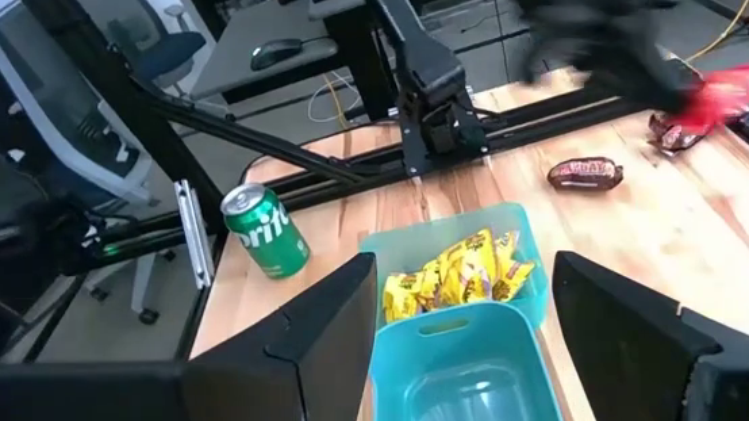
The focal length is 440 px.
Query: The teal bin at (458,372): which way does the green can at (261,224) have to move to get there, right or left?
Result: right
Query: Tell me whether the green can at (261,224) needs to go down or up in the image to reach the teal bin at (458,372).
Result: down
